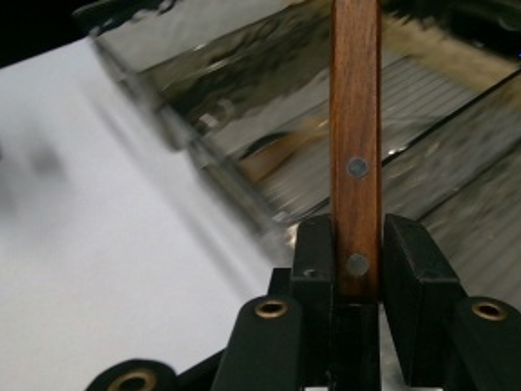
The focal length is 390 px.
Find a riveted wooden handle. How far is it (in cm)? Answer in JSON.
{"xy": [353, 100], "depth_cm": 9.7}
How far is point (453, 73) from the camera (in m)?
0.367
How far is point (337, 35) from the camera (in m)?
0.102
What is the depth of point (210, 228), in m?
0.281
